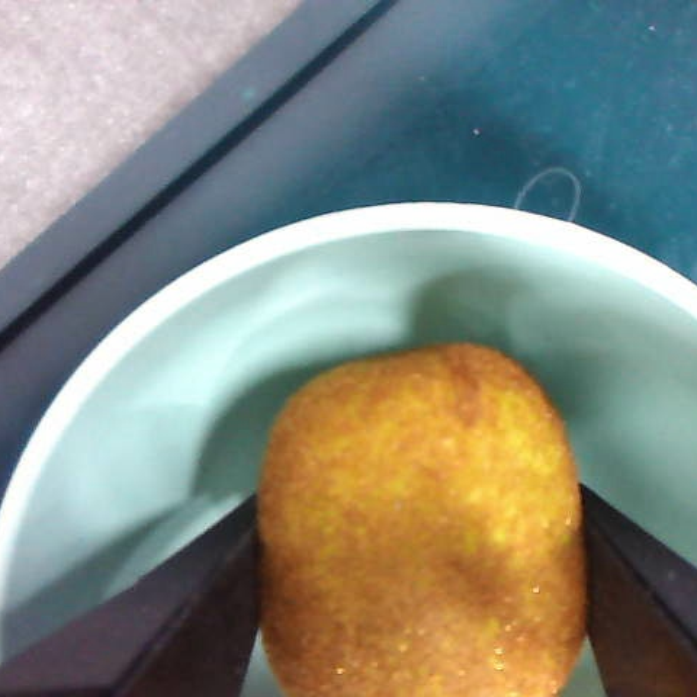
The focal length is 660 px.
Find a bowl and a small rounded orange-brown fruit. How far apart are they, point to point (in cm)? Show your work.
Bowl: pixel (694, 431), depth ≈ 11.3 cm
Small rounded orange-brown fruit: pixel (420, 494), depth ≈ 9.5 cm
Gap in the image plane ≈ 4.7 cm
Depth gap = 11.3 - 9.5 = 1.8 cm
Straight-line distance = √(gap in the image plane² + depth gap²) = √(4.7² + 1.8²) = 5.0 cm
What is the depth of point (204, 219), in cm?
14.7
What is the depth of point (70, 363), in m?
0.149
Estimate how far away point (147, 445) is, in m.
0.110
